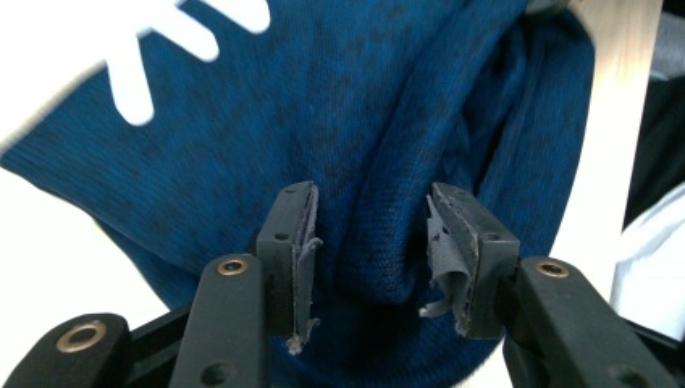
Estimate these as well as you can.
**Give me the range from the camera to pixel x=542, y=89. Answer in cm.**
approx. 17.0 cm

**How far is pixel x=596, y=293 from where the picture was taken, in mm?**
approx. 61 mm

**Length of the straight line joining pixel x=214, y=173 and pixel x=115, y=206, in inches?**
approx. 1.4 in

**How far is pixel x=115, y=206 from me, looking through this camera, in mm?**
approx. 122 mm

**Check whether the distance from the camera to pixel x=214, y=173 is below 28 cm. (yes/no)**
yes

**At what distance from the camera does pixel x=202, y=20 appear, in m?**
approx. 0.170 m

